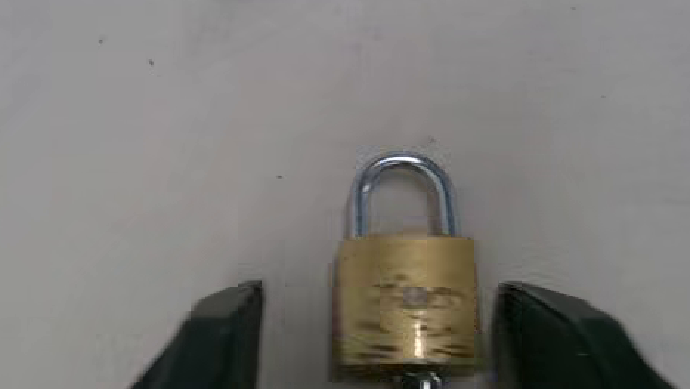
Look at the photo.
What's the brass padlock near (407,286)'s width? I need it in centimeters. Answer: Approximately 2.2 cm
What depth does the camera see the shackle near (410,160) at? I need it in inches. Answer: Approximately 4.2 in
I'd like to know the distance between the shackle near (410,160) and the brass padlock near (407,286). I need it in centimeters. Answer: Approximately 2.6 cm
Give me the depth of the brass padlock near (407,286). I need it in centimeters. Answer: Approximately 9.4 cm
